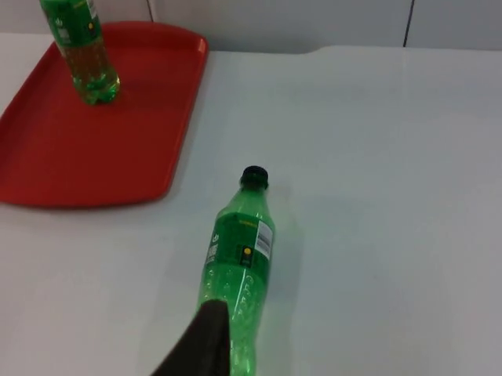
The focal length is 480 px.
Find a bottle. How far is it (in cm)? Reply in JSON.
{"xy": [239, 252], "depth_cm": 42.7}
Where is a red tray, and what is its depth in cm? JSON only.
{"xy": [74, 154], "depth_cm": 61.2}
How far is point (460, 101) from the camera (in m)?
0.642
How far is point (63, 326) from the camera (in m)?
0.458
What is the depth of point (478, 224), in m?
0.506
